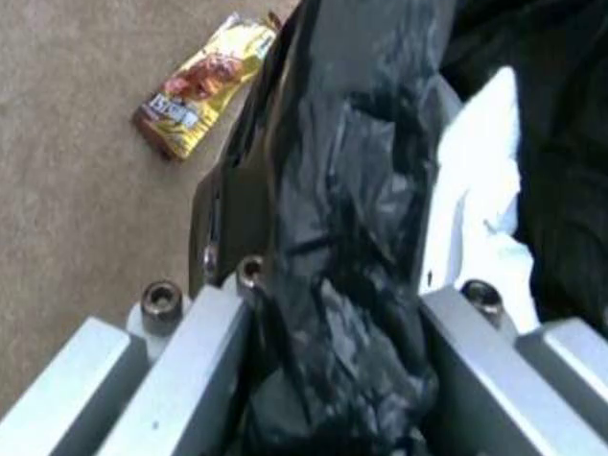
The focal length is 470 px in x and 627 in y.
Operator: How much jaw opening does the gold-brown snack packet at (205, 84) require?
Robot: 6.8 centimetres.
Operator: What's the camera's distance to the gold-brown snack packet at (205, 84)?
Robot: 55.8 centimetres.
